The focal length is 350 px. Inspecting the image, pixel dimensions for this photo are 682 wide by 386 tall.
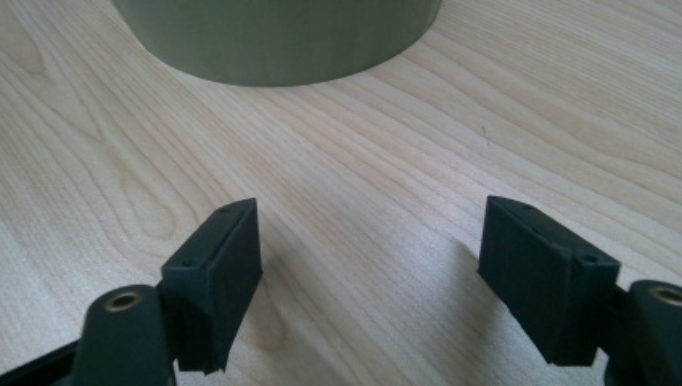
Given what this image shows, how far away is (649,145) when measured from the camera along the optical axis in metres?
0.13

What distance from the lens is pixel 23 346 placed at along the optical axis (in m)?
0.09

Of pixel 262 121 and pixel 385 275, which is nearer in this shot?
pixel 385 275

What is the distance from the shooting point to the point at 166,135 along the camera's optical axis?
13.1 cm

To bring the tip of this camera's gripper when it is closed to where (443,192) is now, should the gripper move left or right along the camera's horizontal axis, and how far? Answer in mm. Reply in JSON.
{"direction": "right", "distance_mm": 26}

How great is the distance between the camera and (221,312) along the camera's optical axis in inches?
2.53

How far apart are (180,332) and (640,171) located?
151mm

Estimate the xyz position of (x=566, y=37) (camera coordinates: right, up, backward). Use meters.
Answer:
(0.105, 0.072, -0.160)

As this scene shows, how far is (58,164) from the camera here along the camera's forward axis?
125mm

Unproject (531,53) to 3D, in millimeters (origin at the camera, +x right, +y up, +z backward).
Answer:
(85, 62, -155)

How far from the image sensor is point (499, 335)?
95 millimetres

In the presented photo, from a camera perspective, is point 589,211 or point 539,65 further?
point 539,65

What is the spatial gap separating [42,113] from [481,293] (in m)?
0.17

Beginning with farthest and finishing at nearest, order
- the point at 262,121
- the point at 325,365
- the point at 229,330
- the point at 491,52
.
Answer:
the point at 491,52 > the point at 262,121 > the point at 325,365 > the point at 229,330

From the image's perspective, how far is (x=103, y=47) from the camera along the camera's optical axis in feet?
0.52

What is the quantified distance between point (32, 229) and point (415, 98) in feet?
0.46

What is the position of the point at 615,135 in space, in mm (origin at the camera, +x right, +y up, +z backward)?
(103, 21, -130)

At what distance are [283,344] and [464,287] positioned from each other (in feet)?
0.18

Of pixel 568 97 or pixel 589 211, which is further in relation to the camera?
pixel 568 97

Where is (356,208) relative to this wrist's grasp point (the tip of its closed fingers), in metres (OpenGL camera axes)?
(-0.004, 0.001, -0.003)

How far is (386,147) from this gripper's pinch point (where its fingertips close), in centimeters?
2.9

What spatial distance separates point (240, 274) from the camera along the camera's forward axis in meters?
0.07

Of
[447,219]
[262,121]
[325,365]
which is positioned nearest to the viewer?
[325,365]

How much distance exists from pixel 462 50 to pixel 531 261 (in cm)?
11.6

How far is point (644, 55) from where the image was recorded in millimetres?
154

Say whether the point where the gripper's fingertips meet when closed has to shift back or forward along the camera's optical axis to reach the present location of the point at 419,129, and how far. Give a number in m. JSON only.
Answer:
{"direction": "forward", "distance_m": 0.020}

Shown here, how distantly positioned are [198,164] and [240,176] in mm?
16
